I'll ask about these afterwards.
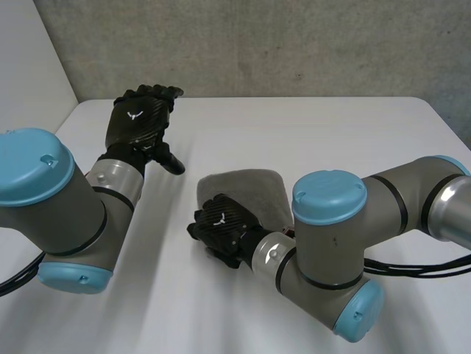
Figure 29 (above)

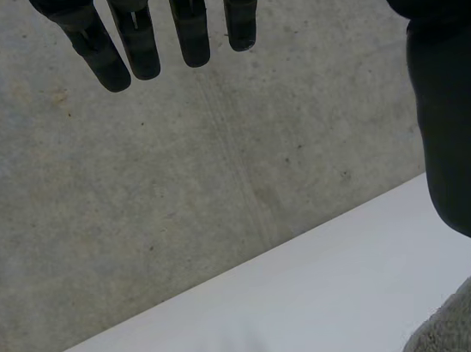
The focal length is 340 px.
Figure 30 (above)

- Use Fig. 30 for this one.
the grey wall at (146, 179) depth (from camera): 62 centimetres
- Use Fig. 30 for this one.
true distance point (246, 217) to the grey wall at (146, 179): 20 centimetres
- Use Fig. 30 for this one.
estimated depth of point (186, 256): 64 centimetres
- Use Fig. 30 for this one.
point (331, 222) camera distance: 68 centimetres
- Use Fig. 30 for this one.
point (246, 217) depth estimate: 66 centimetres
